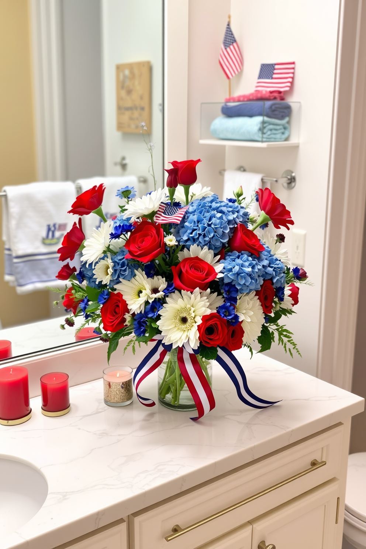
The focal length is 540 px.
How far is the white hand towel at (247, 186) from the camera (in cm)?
169.0
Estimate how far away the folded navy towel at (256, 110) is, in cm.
152.7
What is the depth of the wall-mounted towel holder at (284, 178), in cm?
162.4
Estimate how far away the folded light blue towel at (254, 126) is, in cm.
154.7
